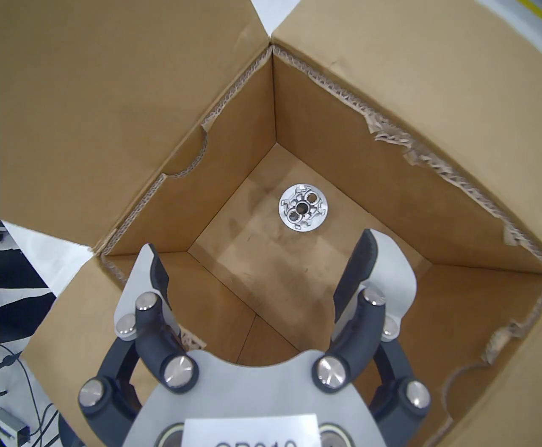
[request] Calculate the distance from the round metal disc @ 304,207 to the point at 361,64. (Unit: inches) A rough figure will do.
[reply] ~8in
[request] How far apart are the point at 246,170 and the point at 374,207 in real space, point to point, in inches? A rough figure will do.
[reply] 8in or so.
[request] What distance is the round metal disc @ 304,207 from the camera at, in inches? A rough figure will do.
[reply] The camera is 12in from the round metal disc @ 304,207.
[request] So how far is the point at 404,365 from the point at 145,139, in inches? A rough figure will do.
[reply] That's roughly 9in.
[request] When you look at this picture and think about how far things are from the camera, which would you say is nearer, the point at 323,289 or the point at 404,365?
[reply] Looks like the point at 404,365.
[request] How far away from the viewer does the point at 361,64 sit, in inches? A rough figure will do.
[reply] I'd estimate 6in.
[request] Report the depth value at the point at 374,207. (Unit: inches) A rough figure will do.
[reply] The depth is 11in.
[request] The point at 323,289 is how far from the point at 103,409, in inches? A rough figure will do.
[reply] Best guess: 12in.
